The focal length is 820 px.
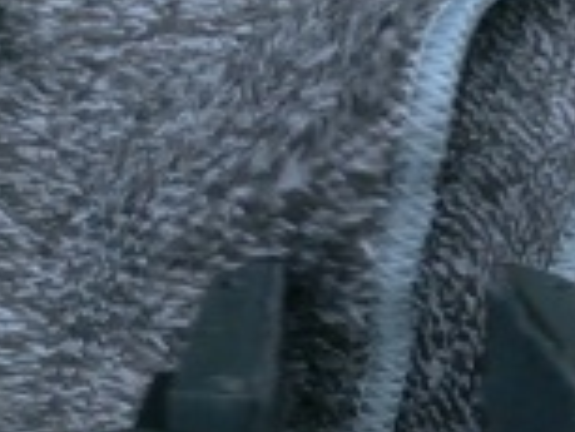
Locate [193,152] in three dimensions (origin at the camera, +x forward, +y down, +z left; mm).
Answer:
(125, -9, 14)

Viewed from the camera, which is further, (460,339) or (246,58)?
(246,58)

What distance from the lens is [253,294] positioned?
8.6 centimetres

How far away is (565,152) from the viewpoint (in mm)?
118

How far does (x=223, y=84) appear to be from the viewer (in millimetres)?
130

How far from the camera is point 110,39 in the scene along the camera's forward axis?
138 millimetres

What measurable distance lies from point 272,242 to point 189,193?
25mm

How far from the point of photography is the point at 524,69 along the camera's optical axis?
0.12 m

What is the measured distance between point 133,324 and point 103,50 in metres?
0.06

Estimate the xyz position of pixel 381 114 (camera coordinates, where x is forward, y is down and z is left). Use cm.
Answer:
(10.9, -1.3, -1.2)

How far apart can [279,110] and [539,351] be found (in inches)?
2.29

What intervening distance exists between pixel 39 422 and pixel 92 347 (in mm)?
11

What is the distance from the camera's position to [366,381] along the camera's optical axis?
10.0cm

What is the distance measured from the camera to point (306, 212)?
10.9 cm

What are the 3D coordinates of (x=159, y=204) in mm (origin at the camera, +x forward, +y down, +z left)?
(123, -2, 19)

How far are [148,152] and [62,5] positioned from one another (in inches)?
1.30

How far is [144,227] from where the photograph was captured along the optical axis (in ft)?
0.40

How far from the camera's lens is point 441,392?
10.3 cm

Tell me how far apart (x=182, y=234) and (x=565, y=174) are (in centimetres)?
5.6
